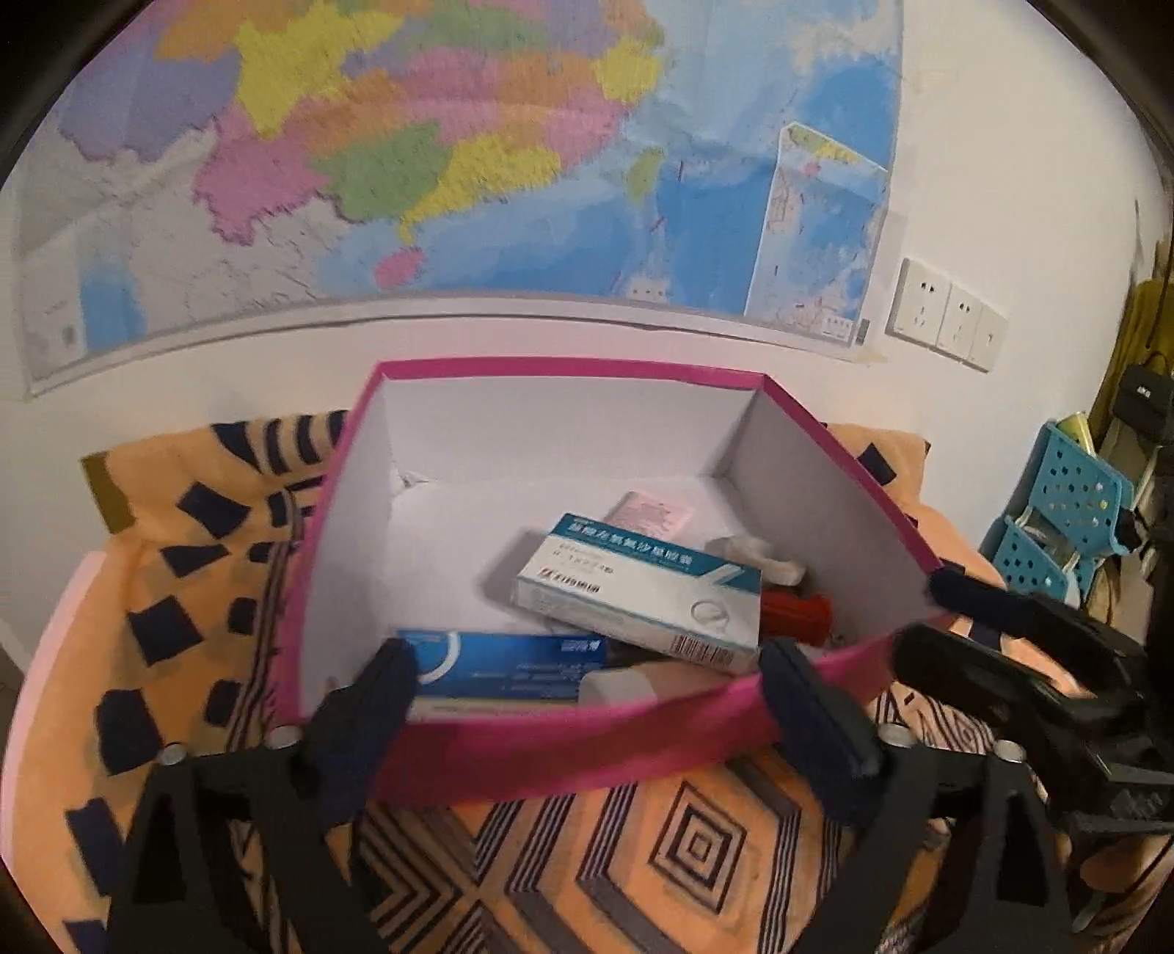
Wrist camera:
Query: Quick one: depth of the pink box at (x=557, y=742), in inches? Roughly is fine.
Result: 5 in
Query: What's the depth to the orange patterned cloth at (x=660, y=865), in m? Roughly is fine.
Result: 0.16 m
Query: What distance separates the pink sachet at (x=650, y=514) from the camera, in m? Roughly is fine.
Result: 0.31 m
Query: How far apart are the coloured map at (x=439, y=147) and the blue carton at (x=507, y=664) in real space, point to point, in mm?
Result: 324 mm
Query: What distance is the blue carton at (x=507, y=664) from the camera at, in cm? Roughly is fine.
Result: 20 cm
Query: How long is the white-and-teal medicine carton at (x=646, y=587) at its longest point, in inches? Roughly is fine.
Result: 5 in
